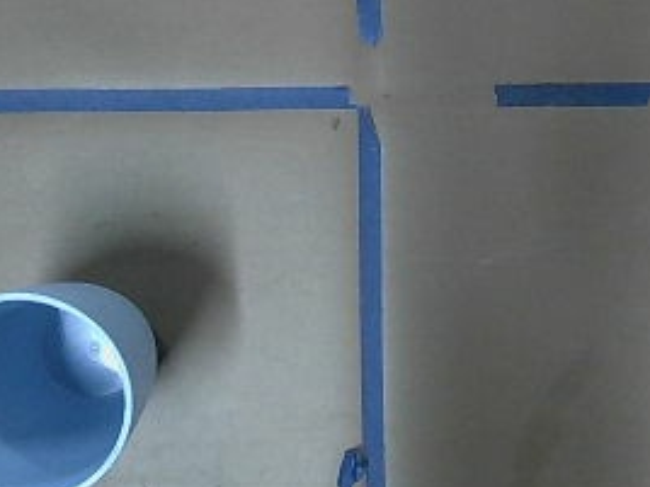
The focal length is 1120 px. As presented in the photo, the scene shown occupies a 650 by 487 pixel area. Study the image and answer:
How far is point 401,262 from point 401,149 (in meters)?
0.05

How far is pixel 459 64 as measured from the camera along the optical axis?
0.49m

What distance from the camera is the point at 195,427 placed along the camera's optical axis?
0.52 metres

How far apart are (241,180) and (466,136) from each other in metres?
0.10

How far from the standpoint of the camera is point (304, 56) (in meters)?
0.50

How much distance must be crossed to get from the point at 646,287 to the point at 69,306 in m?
0.25

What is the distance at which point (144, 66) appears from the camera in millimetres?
500

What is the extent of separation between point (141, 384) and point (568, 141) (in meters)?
0.21

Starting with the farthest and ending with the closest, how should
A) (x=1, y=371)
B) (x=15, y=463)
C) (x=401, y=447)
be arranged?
1. (x=401, y=447)
2. (x=1, y=371)
3. (x=15, y=463)

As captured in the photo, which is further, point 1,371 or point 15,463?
point 1,371

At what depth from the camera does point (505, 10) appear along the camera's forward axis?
0.49m

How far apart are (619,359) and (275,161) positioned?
0.18 m

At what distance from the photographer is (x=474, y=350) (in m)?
0.51

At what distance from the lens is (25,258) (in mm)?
514

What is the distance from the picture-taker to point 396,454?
0.51 meters

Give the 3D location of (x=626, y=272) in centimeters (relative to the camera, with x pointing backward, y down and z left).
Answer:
(-49.8, 1.3, -13.6)

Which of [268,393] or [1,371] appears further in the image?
[268,393]

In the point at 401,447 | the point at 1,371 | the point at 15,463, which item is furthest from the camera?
the point at 401,447

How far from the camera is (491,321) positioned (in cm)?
50.5

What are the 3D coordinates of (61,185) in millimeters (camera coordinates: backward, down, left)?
(-509, -26, 116)

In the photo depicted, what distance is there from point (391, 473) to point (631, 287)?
0.14 m

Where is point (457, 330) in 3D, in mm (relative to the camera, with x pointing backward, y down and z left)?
(-506, 40, -60)

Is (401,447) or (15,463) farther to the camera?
(401,447)
